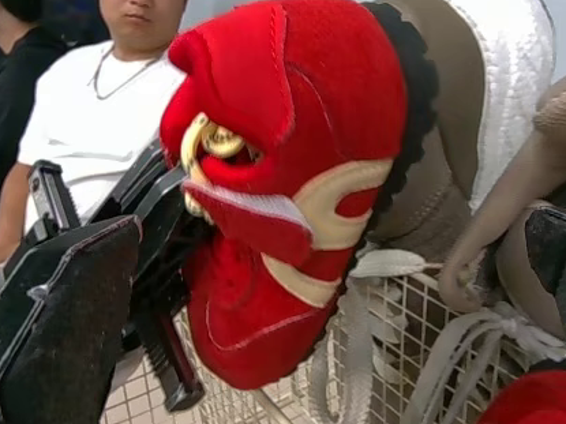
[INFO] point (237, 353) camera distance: 7.5 inches
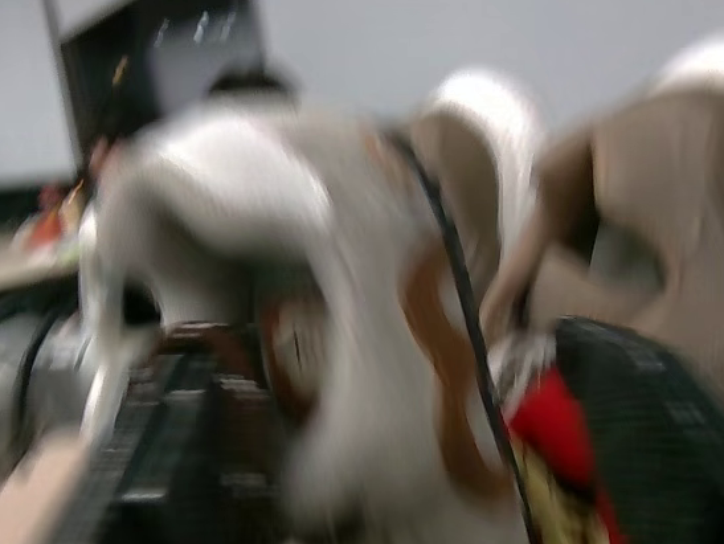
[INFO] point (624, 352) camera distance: 3.2 inches
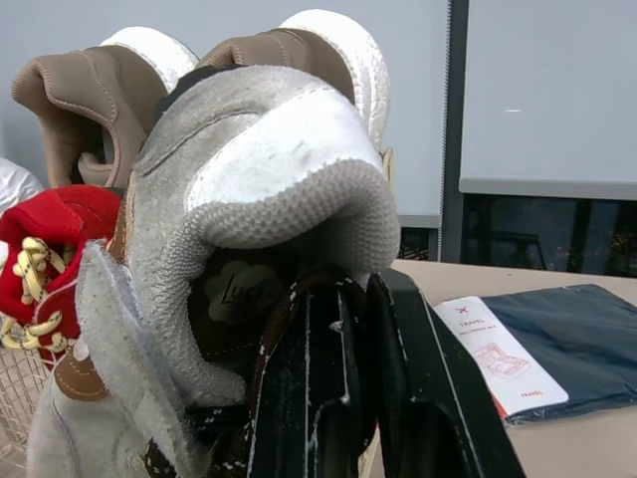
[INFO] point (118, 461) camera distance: 4.2 inches
